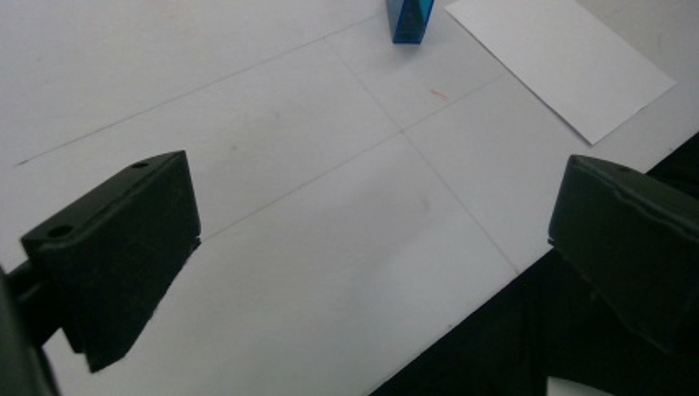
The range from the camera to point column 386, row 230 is 19.7 cm.
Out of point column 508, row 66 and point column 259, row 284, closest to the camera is point column 259, row 284.
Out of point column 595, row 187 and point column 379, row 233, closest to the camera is point column 595, row 187.
